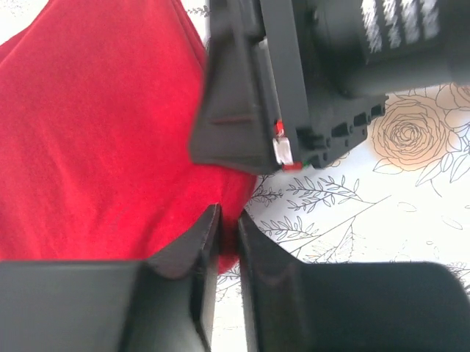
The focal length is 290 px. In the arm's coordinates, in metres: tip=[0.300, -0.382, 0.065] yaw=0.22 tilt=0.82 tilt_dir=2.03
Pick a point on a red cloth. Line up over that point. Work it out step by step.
Red cloth: pixel (101, 183)
Spot straight below the gripper: (226, 213)
Gap right in the image ≈ -0.094 m
Gap up in the image ≈ 0.010 m
Image right, in the arm's axes = (cos(yaw), sin(yaw)) = (cos(0.22), sin(0.22)) = (0.976, 0.218)
Image up, in the arm's axes = (-sin(yaw), cos(yaw)) = (-0.218, 0.976)
Move = gap right · image right + gap up · image up = -0.094 · (0.976, 0.218) + 0.010 · (-0.218, 0.976) = (-0.094, -0.011) m
New position = tip + move = (0.300, -0.382) + (-0.094, -0.011) = (0.206, -0.393) m
Length of the move = √((-0.094)² + (-0.011)²) = 0.095 m
Lined up before moving (within 0.02 m)? 0.095 ≥ 0.02, so no
